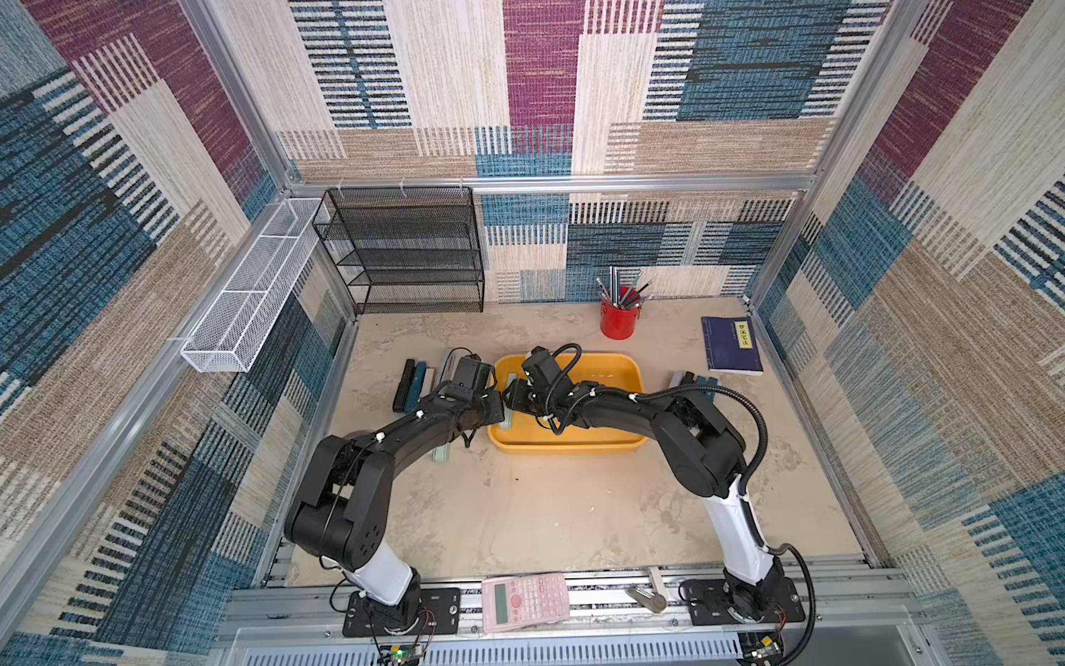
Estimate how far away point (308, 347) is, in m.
1.048
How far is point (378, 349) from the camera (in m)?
1.135
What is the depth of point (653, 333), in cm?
117.2
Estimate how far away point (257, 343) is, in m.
0.708
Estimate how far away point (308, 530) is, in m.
0.462
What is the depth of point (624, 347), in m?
1.136
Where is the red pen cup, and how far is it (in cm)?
(617, 323), 111.5 cm
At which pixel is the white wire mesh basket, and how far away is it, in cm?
(225, 338), 71.1 cm
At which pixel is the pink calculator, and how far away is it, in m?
(516, 599), 0.751 m
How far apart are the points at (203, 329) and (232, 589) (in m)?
0.488
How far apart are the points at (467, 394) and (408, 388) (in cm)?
34.2
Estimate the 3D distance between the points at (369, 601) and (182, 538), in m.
0.324
